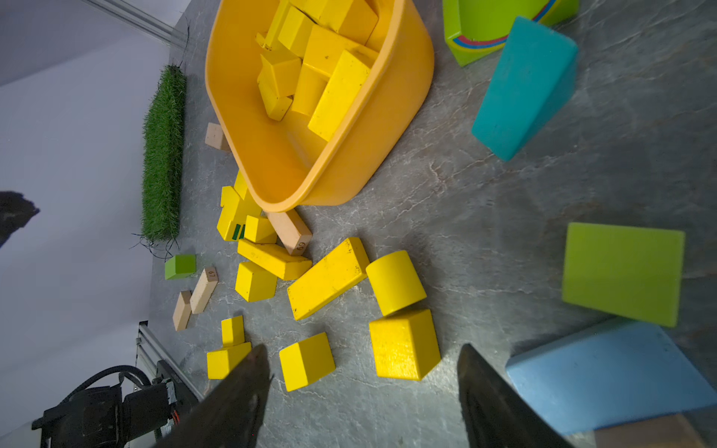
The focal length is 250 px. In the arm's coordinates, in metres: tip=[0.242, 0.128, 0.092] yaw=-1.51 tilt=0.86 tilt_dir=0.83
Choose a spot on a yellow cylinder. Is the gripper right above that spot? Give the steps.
Yellow cylinder: at (394, 280)
Going straight down, the gripper lands at: (443, 316)
Gap right in the image ≈ -0.019 m
Gap up in the image ≈ 0.022 m
Image right, in the arm's axes = (cos(yaw), sin(yaw)) = (cos(-1.51), sin(-1.51)) = (0.061, -0.998)
Image up, in the arm's axes = (-sin(yaw), cos(yaw)) = (0.998, 0.061)
Move = gap right × image right + gap up × image up = -0.019 × (0.061, -0.998) + 0.022 × (0.998, 0.061) = (0.021, 0.020) m
Target = tip + move = (0.242, 0.128) + (0.021, 0.020) = (0.263, 0.148) m
Distance to move = √(0.021² + 0.020²) = 0.029 m
Lined up (within 0.02 m)? 0.029 ≥ 0.02, so no
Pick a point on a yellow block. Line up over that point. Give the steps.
Yellow block: at (337, 273)
Going straight down, the gripper lands at: (443, 316)
Gap right in the image ≈ -0.078 m
Gap up in the image ≈ 0.022 m
Image right, in the arm's axes = (cos(yaw), sin(yaw)) = (cos(-1.51), sin(-1.51)) = (0.061, -0.998)
Image up, in the arm's axes = (-sin(yaw), cos(yaw)) = (0.998, 0.061)
Move = gap right × image right + gap up × image up = -0.078 × (0.061, -0.998) + 0.022 × (0.998, 0.061) = (0.017, 0.079) m
Target = tip + move = (0.242, 0.128) + (0.017, 0.079) = (0.259, 0.207) m
Distance to move = √(0.017² + 0.079²) = 0.081 m
Lined up before moving (within 0.02 m)? 0.081 ≥ 0.02, so no
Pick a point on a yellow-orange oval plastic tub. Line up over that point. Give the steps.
Yellow-orange oval plastic tub: at (295, 168)
Going straight down, the gripper lands at: (443, 316)
Gap right in the image ≈ -0.129 m
Gap up in the image ≈ 0.108 m
Image right, in the arm's axes = (cos(yaw), sin(yaw)) = (cos(-1.51), sin(-1.51)) = (0.061, -0.998)
Image up, in the arm's axes = (-sin(yaw), cos(yaw)) = (0.998, 0.061)
Move = gap right × image right + gap up × image up = -0.129 × (0.061, -0.998) + 0.108 × (0.998, 0.061) = (0.100, 0.135) m
Target = tip + move = (0.242, 0.128) + (0.100, 0.135) = (0.342, 0.263) m
Distance to move = √(0.100² + 0.135²) = 0.168 m
Lined up before moving (within 0.02 m)? 0.168 ≥ 0.02, so no
